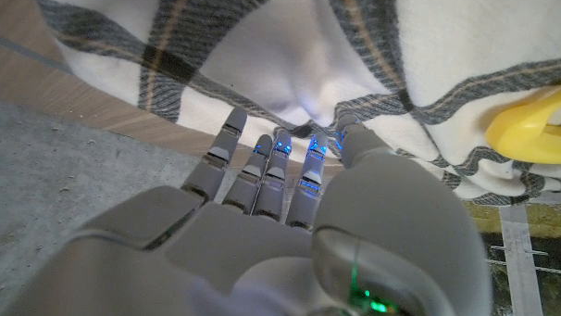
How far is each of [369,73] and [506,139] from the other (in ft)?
0.51

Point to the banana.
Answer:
(535, 132)

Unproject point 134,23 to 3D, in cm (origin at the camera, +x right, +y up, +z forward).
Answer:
(-9.4, 8.0, 13.9)

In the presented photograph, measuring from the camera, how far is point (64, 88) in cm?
25.2

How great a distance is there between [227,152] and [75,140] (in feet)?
1.40

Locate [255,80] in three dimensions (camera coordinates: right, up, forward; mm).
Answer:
(-20, 61, 178)

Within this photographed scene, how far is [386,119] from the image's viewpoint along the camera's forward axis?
0.693ft

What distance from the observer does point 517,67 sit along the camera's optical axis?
0.14 meters

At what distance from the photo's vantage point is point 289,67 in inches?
6.39

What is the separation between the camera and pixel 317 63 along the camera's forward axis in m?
0.16

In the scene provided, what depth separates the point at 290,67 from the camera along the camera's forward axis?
0.16m

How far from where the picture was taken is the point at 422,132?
23.6 centimetres

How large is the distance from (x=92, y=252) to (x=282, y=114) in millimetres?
192

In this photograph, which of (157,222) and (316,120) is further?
(316,120)

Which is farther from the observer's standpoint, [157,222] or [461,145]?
[461,145]

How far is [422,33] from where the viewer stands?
0.370 feet

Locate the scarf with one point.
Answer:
(290, 49)

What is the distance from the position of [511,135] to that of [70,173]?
607 mm

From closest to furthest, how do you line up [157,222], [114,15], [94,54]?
[157,222]
[114,15]
[94,54]
